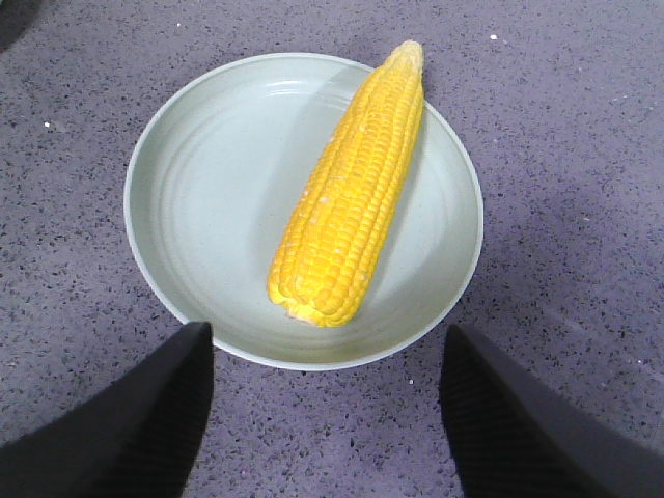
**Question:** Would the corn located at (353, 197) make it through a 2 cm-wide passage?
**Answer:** no

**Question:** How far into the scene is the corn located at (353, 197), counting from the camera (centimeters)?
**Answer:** I'd estimate 25.1 cm.

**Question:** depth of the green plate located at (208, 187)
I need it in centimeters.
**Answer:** Roughly 29.1 cm.

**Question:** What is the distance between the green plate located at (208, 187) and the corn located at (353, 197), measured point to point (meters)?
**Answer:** roughly 0.091 m

